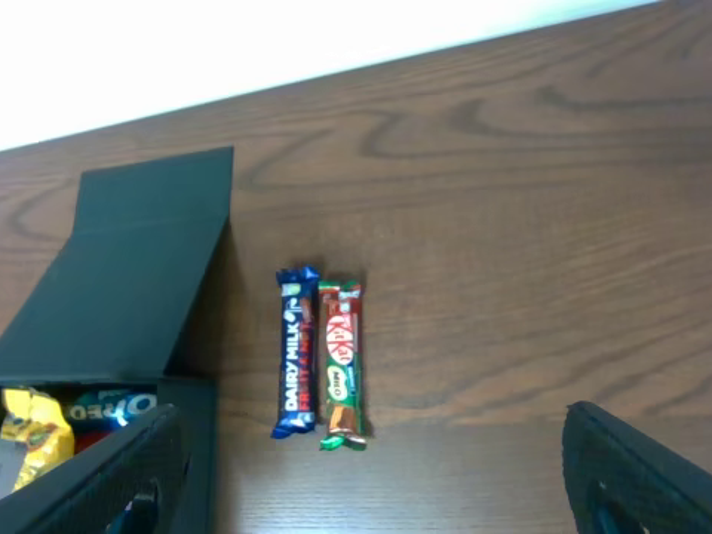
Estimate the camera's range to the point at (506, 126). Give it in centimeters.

Approx. 43.1cm.

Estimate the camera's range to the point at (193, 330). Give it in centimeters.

Approx. 47.3cm.

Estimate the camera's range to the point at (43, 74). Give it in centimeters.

Approx. 51.5cm.

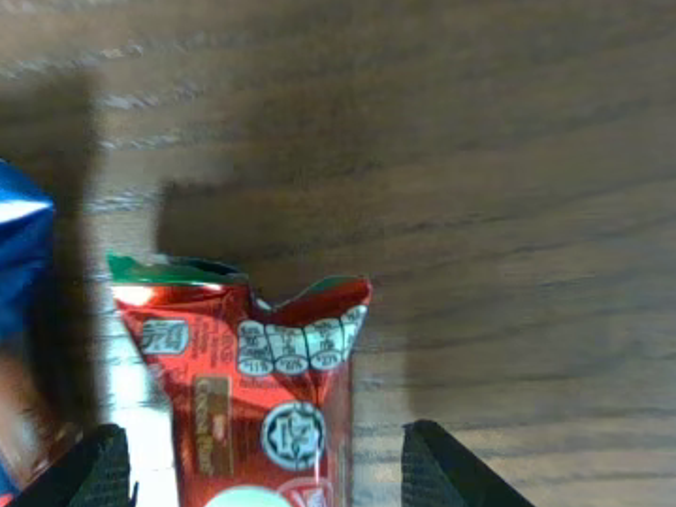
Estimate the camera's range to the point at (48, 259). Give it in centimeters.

Approx. 9.1cm.

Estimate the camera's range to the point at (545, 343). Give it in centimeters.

Approx. 10.3cm.

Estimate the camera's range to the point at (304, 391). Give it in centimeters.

Approx. 7.8cm.

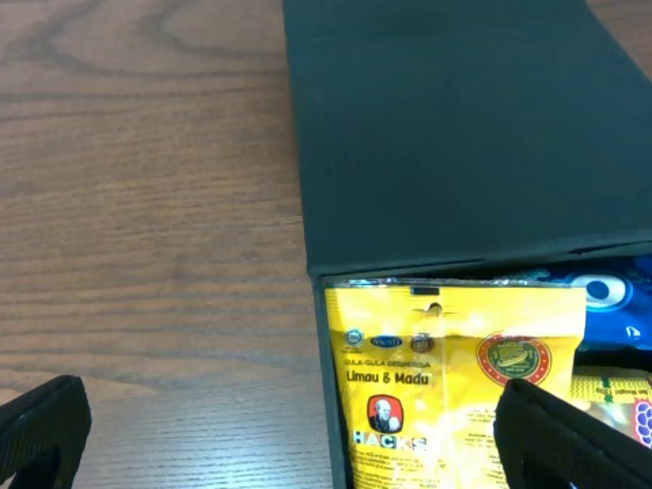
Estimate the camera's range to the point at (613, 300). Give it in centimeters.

Approx. 24.3cm.

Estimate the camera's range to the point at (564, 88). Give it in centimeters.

Approx. 26.1cm.

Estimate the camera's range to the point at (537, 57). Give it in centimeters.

Approx. 27.7cm.

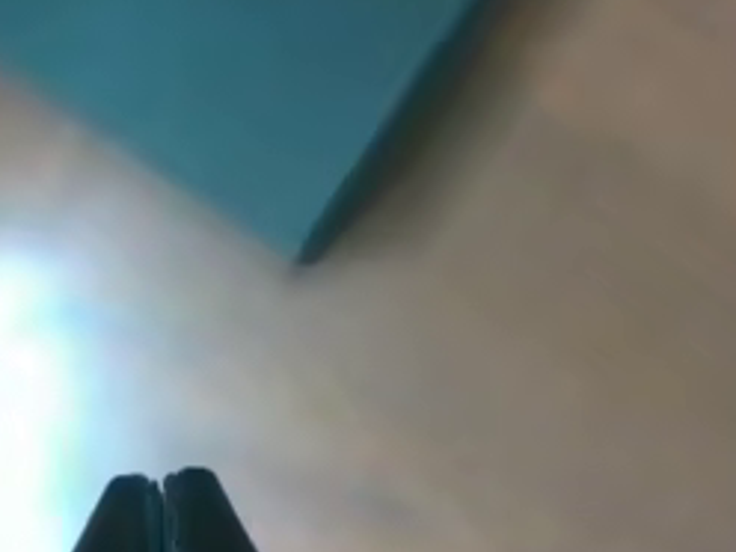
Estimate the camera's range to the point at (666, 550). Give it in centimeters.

Approx. 42.2cm.

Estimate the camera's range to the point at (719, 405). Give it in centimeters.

Approx. 42.6cm.

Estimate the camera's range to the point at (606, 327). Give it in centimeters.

Approx. 42.8cm.

